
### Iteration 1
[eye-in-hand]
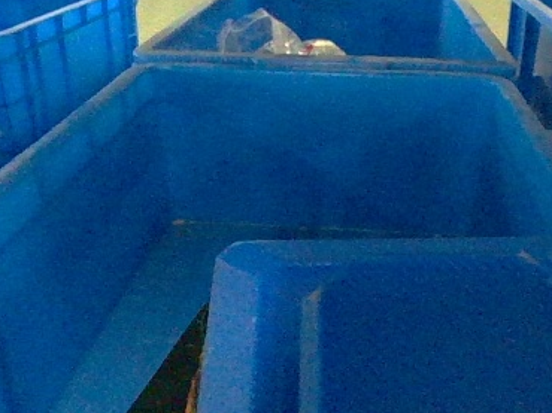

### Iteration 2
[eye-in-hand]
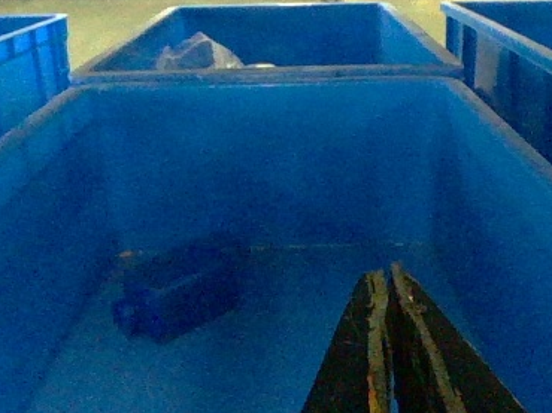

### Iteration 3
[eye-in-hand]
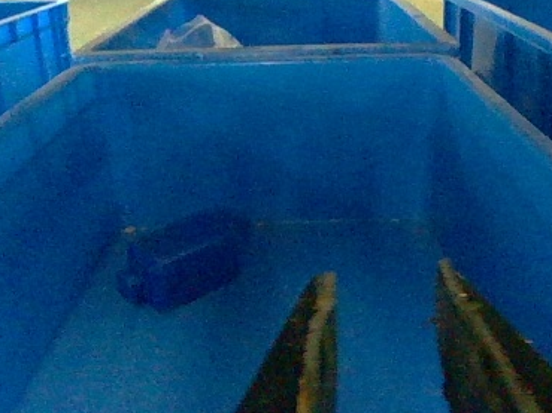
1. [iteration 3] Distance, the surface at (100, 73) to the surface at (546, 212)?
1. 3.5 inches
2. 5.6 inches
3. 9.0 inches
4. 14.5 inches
4.
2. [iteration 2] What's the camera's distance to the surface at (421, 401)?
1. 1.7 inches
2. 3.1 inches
2.
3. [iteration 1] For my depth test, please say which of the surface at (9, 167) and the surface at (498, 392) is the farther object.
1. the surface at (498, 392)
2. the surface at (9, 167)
2.
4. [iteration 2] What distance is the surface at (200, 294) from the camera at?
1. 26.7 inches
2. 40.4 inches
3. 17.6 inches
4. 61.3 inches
3.
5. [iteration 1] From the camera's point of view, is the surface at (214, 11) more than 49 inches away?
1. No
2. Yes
1.
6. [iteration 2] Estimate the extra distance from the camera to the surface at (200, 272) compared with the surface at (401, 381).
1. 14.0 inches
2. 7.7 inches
1.
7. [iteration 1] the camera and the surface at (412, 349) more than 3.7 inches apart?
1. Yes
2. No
2.
